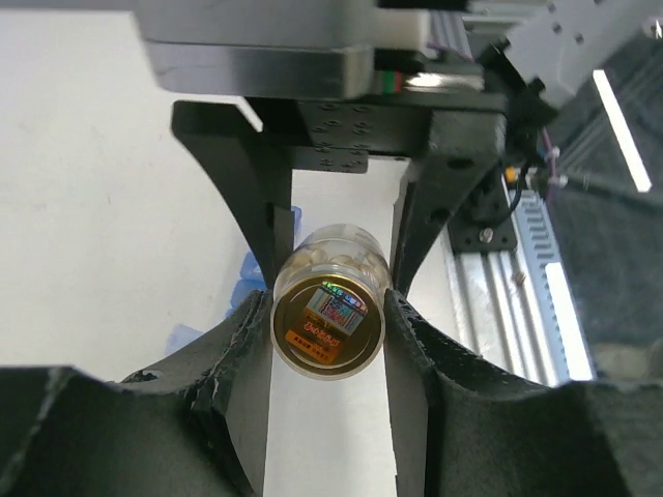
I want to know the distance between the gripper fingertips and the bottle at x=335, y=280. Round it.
approx 2 centimeters

